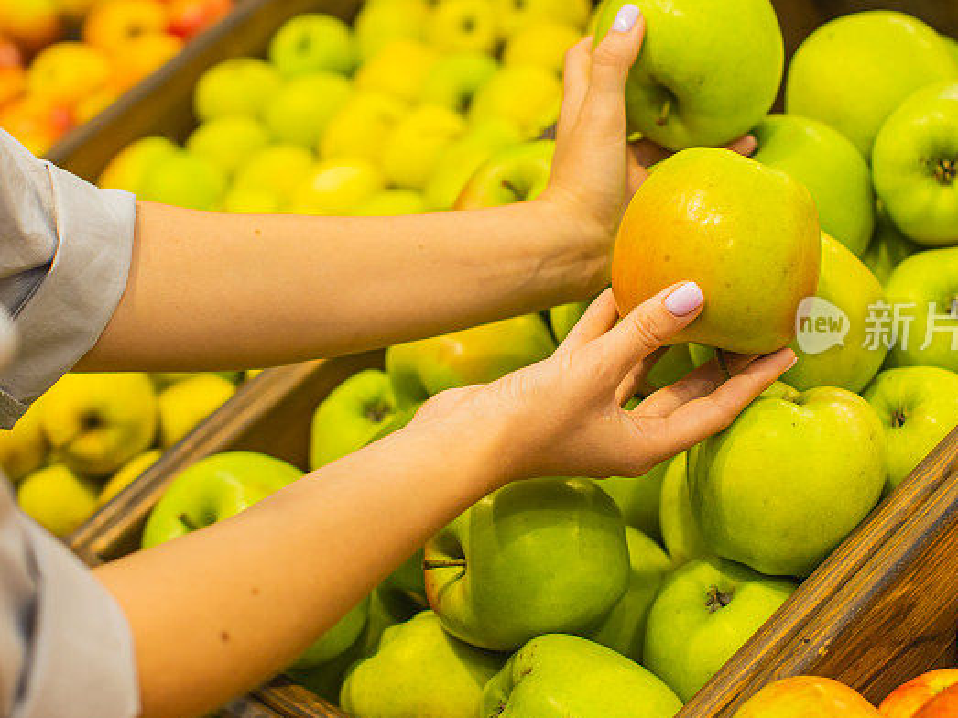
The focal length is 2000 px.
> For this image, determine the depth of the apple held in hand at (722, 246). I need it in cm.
82.5 centimeters.
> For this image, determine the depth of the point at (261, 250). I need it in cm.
87.0 centimeters.
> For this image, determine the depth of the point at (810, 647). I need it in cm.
77.3 centimeters.
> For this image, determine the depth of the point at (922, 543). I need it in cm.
79.8 centimeters.
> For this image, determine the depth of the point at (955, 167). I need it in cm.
95.2 centimeters.
